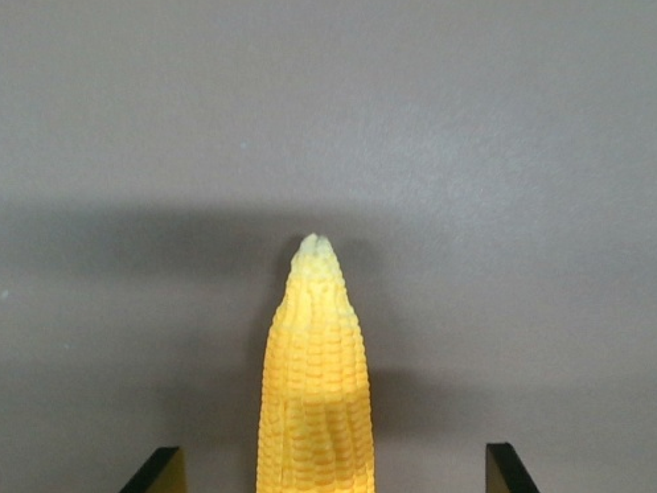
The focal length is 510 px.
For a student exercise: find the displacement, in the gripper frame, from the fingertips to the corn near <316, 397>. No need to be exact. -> 9 mm to the left / 8 mm up / 26 mm forward.
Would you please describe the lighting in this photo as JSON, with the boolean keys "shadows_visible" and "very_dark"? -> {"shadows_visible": true, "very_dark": false}
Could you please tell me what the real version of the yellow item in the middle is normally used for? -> Eating as food
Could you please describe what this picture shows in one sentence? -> A yellow ear of corn lies on a plain grey surface, with the dark tips of a gripper visible at the bottom edge on either side of it.
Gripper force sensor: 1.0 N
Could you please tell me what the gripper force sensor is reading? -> 1.0 N
